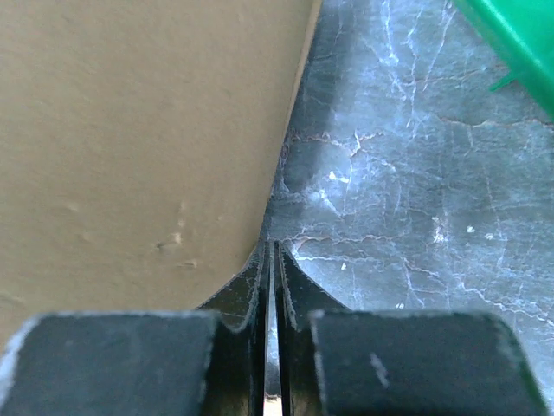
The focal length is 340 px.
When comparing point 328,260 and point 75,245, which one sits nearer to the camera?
point 328,260

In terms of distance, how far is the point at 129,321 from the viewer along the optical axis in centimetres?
3.4

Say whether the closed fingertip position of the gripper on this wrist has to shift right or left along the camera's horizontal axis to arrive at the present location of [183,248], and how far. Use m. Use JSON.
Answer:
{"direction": "left", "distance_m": 0.044}

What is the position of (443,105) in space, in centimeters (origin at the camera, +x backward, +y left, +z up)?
(-13.2, -6.6, 4.1)

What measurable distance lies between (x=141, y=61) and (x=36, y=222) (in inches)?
4.20

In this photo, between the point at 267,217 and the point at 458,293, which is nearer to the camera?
the point at 458,293

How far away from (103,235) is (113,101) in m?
0.070

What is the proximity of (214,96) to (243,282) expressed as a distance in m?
0.097

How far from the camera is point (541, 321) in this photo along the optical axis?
13.3 cm

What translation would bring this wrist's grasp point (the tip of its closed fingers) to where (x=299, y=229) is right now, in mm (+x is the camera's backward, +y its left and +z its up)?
(-14, -14, 8)

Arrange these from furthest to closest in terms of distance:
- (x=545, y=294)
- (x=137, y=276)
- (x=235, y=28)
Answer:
1. (x=137, y=276)
2. (x=235, y=28)
3. (x=545, y=294)

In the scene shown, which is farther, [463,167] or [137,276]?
[137,276]

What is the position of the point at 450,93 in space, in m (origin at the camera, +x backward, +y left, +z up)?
(-0.131, -0.068, 0.045)

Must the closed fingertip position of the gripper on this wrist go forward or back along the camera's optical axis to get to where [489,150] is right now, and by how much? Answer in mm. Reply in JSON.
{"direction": "back", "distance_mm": 20}

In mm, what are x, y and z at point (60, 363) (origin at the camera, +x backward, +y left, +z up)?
(-31, 20, -14)

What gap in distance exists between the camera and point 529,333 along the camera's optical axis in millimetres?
136

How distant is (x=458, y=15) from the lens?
0.125m

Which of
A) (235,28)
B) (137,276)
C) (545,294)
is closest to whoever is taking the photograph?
(545,294)

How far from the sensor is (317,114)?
5.93 inches

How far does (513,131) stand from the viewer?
12.6 cm

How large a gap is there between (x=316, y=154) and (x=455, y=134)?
57 millimetres

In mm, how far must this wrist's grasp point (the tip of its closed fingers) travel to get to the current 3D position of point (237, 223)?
26

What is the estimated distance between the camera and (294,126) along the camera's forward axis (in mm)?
155

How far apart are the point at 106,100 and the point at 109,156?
0.029m

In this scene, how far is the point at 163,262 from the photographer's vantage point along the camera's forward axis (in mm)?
172

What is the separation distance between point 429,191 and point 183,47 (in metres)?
0.130

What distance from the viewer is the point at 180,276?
0.562ft
